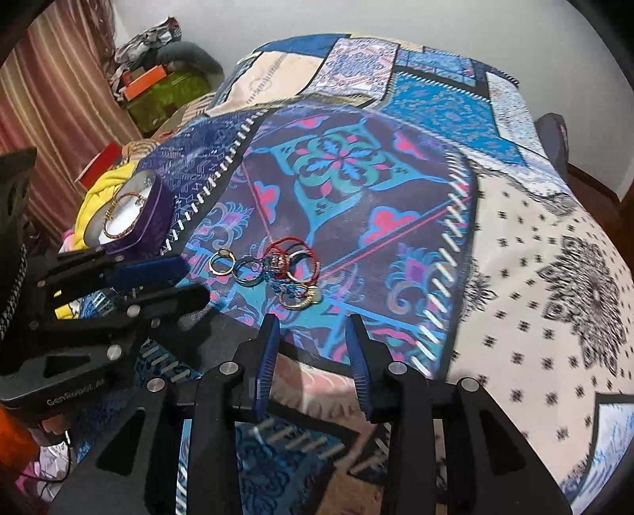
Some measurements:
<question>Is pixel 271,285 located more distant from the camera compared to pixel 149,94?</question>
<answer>No.</answer>
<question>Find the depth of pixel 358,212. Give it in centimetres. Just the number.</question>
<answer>15.6</answer>
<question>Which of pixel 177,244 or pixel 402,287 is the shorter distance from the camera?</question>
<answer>pixel 402,287</answer>
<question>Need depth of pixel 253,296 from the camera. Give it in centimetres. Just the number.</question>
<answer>15.2</answer>
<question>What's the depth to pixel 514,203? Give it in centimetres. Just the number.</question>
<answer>13.4</answer>
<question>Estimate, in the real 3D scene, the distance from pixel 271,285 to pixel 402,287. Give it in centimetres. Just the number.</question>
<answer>8.2</answer>
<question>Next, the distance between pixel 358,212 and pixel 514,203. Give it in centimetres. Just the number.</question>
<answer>12.7</answer>
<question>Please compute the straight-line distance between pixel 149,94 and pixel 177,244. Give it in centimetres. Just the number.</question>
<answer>154.9</answer>
